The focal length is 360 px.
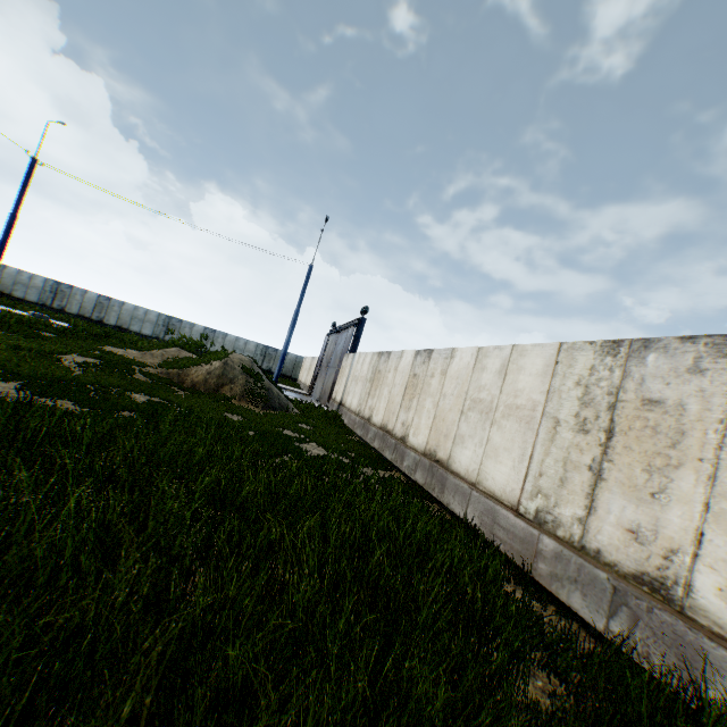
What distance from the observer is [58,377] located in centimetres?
826

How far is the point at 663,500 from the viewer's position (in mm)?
4070

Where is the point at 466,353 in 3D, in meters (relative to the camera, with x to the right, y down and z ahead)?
(2.55, -0.24, 9.01)

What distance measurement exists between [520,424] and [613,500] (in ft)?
6.77

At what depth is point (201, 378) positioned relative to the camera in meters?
14.4

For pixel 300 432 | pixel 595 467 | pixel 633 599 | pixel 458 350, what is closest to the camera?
pixel 633 599

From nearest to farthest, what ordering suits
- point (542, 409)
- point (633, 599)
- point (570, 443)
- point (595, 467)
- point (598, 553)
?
point (633, 599) → point (598, 553) → point (595, 467) → point (570, 443) → point (542, 409)

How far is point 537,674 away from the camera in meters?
3.41

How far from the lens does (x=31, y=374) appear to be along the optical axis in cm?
788

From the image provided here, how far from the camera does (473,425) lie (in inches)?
309

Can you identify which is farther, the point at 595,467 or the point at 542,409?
the point at 542,409

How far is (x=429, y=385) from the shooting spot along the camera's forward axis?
10352mm

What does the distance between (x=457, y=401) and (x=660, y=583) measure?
5.16 meters

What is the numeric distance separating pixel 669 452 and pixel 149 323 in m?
45.6

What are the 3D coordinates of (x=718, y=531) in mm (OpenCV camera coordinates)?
(3473, 1639, 3557)

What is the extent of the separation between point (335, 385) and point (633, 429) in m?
18.5

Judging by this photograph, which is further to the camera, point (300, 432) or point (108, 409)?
point (300, 432)

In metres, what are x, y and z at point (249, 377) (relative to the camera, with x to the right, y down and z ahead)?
(-4.85, 0.60, 15.45)

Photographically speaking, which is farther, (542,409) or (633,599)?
(542,409)

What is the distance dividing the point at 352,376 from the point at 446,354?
9.62m

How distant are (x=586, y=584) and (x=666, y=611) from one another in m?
0.91

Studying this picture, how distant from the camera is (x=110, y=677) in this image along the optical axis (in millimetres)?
1928

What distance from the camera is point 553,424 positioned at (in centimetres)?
583
